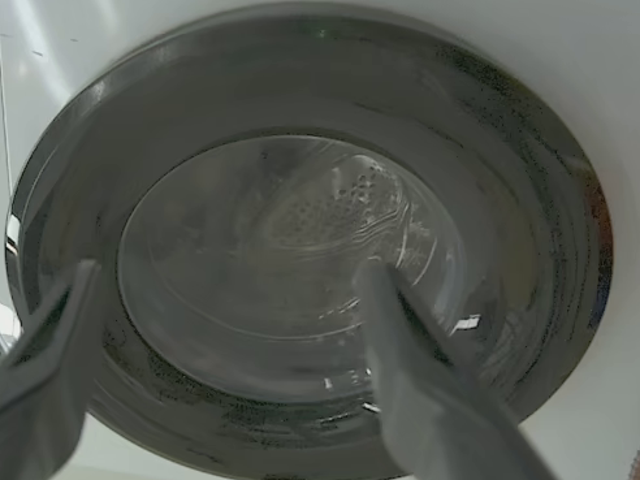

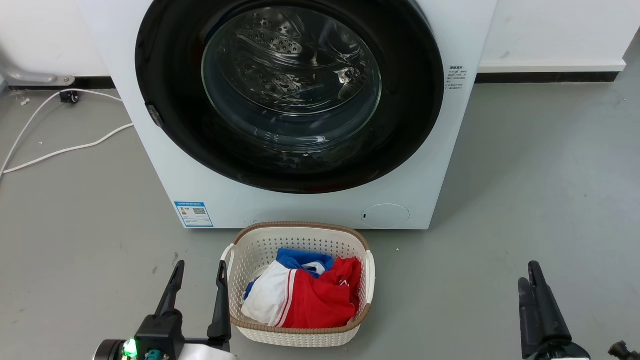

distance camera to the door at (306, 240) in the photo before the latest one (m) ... 0.599
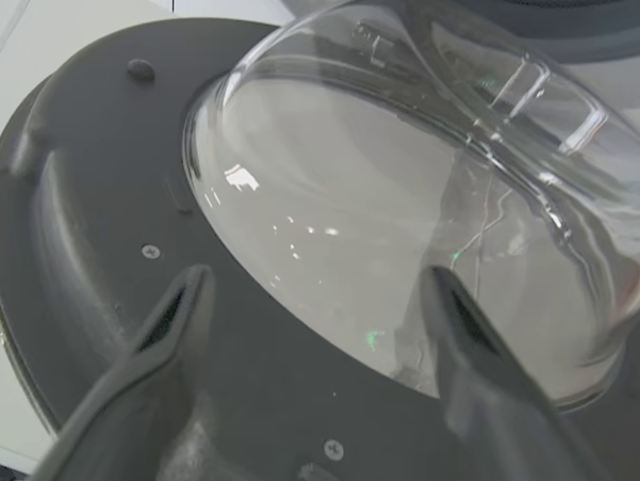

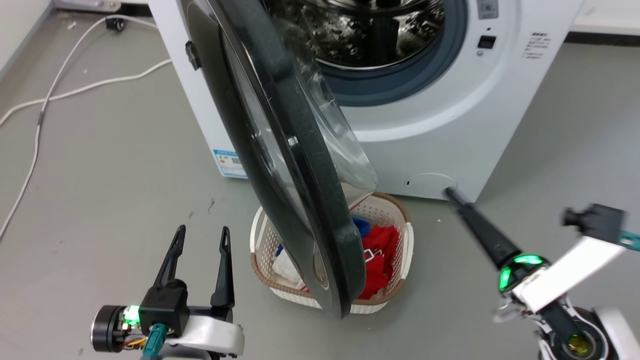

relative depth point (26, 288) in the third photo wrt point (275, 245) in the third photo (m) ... -0.036
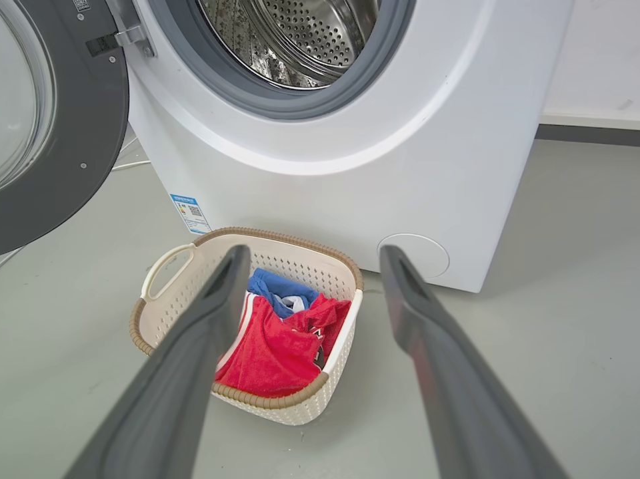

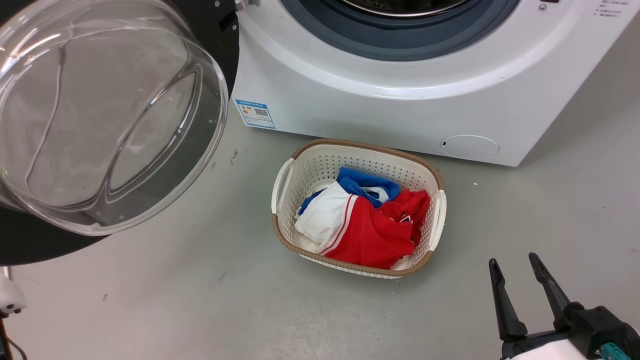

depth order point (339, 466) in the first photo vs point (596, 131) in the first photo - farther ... point (339, 466) in the first photo
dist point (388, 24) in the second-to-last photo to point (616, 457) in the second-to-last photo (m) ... 0.585
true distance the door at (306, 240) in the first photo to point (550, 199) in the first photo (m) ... 0.213
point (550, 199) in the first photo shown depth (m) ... 0.482
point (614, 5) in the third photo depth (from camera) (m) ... 0.435
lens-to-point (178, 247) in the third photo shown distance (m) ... 0.214
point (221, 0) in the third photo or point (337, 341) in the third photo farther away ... point (221, 0) in the third photo
